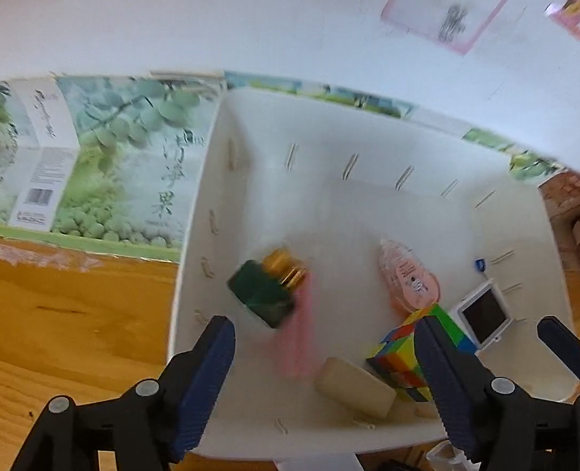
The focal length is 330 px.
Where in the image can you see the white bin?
(193,286)

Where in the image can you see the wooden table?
[27, 334]

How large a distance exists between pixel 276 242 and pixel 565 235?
44.4 centimetres

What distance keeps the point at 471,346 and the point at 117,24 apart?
13.94 inches

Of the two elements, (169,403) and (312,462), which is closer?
(169,403)

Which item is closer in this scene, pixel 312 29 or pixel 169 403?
pixel 169 403

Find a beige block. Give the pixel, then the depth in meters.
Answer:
(355,387), 0.205 meters

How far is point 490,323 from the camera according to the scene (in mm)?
257

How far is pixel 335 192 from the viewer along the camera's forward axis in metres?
0.315

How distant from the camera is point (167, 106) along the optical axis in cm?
24.5

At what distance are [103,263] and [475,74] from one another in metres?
0.337

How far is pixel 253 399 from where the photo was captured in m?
0.221

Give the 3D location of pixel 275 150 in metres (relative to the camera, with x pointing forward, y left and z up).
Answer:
(0.294, 0.014, 0.078)

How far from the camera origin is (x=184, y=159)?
298mm

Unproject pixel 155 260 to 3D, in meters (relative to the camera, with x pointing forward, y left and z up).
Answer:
(0.255, 0.112, -0.020)

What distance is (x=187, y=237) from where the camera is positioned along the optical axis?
174 millimetres

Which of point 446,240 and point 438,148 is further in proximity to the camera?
point 446,240

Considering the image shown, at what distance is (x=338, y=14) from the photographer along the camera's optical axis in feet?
0.580

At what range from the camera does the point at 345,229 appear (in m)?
0.300

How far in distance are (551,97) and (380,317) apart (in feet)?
0.842
